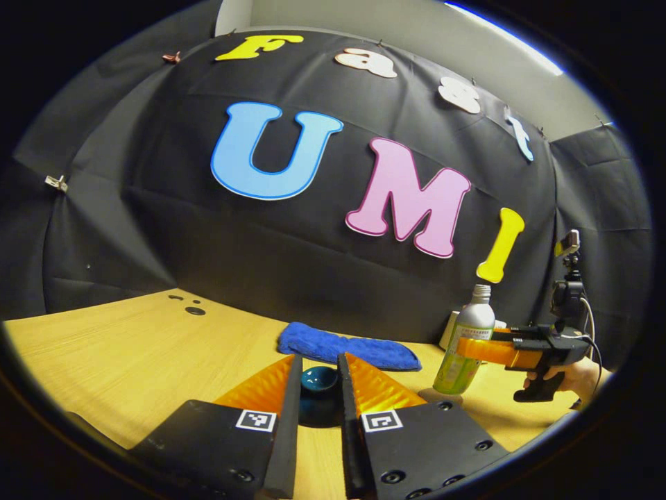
I need to know which is nearer the camera, pixel (177, 199) or the teacup lid at (320, 380).
(a) pixel (177, 199)
(b) the teacup lid at (320, 380)
b
Is the distance from the camera to the coaster at (432, 397) smaller than the distance from the camera to pixel (356, 111)?
(a) No
(b) Yes
b
Tell me the distance from the camera to pixel (446, 374).
(a) 103 centimeters
(b) 50 centimeters
(c) 25 centimeters
c
For the log: distance between the coaster at (432, 397) and the teacup lid at (320, 380)?
(a) 55 centimeters
(b) 31 centimeters
(c) 176 centimeters
(d) 98 centimeters
b
How far does pixel (306, 87) lie from the point of view of this shot?
(a) 123 centimeters
(b) 57 centimeters
b
is pixel (212, 180) nearer to camera compared to pixel (450, 294)
(a) No
(b) Yes
b
Tell me the distance from the viewpoint to pixel (321, 205).
(a) 60 centimeters
(b) 109 centimeters
(c) 34 centimeters
(d) 195 centimeters
a
